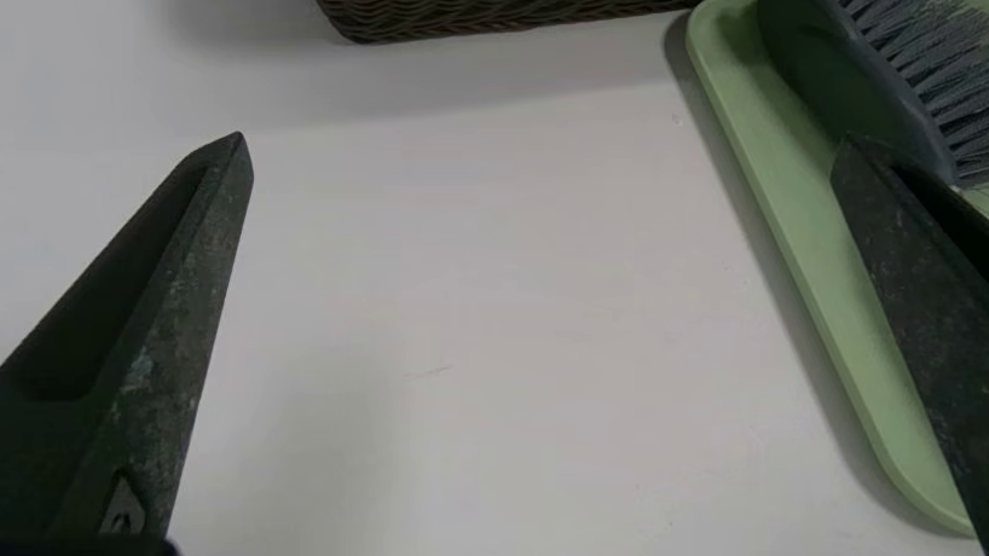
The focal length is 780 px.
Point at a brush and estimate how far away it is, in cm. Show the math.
Pixel: (906, 73)
Endpoints: (828, 133), (979, 10)
Size in pixels = √((979 − 828)² + (133 − 10)²) = 195 px
Physical size ≈ 8.2 cm
Distance from the camera = focal length × physical size / size in pixels = 780 × 8.2 / 195 = 32.8 cm
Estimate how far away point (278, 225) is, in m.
0.32
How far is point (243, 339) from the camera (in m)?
0.29
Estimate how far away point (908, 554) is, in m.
0.25
